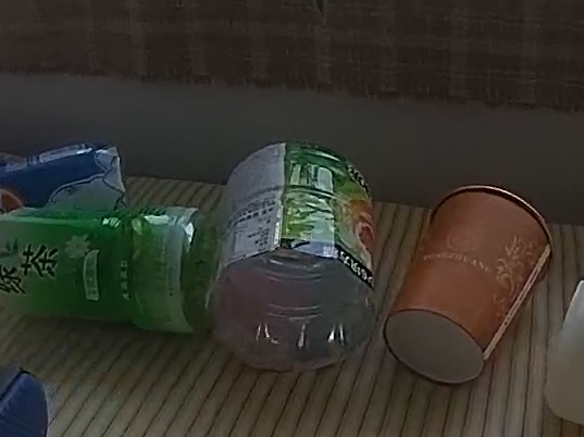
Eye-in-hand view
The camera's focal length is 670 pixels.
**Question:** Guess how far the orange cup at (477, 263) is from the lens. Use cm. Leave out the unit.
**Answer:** 31.4

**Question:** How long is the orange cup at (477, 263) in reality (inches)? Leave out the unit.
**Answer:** 4.1

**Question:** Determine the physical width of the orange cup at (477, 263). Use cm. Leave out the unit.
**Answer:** 5.9

